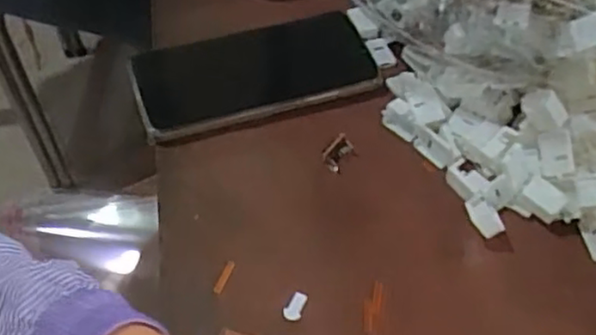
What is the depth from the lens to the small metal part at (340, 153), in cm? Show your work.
Opposite edges: (350, 141), (326, 166)
Actual size across the line of sight ~ 2.3 cm
Size in pixels = sqrt((350 - 326)**2 + (166 - 141)**2) = 35 px
Focal length ~ 670 px
Distance from the camera = focal length * actual size / size in pixels = 670 * 2.3 / 35 = 44.0 cm
